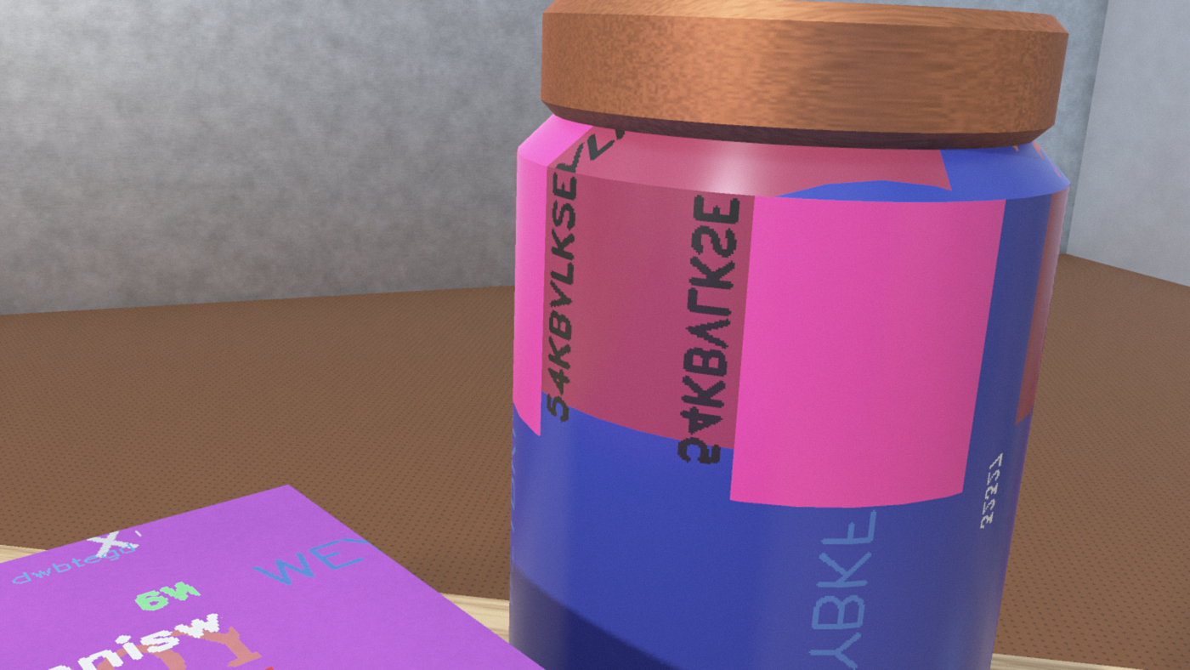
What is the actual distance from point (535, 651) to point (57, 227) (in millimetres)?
2761

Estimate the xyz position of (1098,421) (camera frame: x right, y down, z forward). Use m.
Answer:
(1.026, 0.176, 2.142)

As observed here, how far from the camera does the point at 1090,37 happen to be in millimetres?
3616

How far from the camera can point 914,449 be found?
12.1 centimetres

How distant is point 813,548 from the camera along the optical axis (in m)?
0.122

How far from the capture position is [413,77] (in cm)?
278.7

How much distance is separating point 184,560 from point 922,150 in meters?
0.094

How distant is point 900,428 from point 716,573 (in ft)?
0.090

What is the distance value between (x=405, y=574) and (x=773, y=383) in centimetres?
4.6

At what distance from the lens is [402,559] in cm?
148.2

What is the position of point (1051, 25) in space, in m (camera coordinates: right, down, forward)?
(0.053, -0.036, 0.121)

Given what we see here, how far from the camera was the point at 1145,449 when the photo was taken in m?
2.002

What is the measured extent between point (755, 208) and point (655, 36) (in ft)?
0.073

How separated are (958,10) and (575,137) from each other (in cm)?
4.6

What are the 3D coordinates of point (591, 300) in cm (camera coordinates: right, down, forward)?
(0.0, -0.4, 12.5)

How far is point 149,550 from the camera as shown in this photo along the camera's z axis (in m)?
0.121

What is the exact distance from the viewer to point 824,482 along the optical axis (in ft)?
0.394

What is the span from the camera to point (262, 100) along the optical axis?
2660 mm
